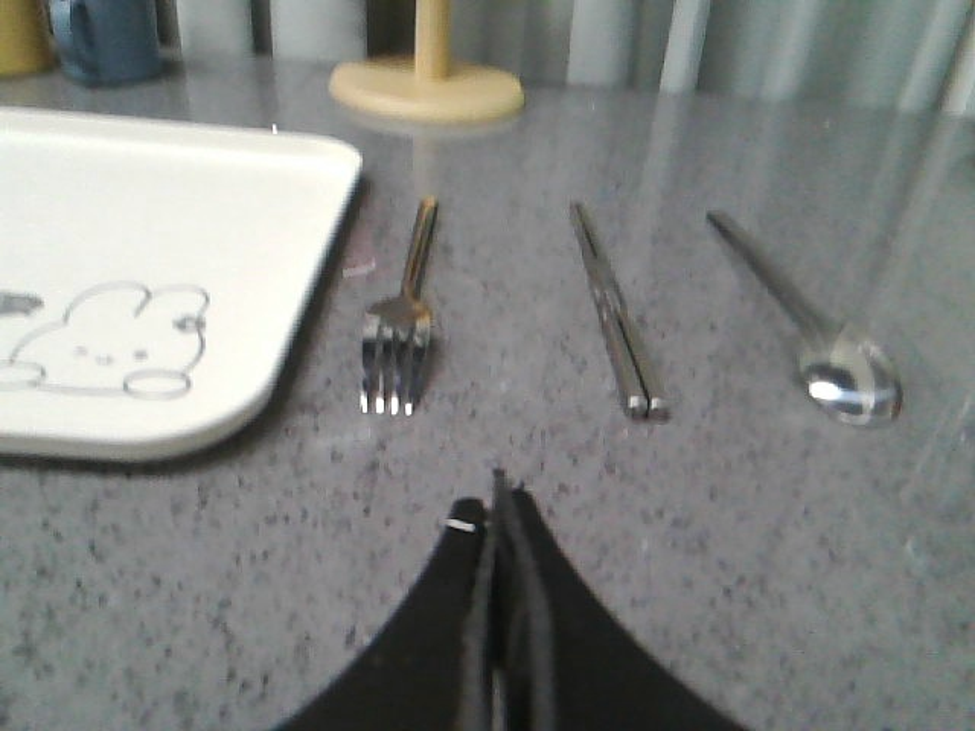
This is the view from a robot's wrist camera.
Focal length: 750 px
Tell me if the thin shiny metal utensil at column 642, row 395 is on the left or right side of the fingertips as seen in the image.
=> right
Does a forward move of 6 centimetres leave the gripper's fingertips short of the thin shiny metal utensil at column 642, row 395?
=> Yes
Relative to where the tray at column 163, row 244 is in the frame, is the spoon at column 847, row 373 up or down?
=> down
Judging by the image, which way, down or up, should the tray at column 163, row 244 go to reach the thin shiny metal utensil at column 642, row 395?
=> down
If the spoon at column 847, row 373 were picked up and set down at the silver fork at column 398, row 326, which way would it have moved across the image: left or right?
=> left
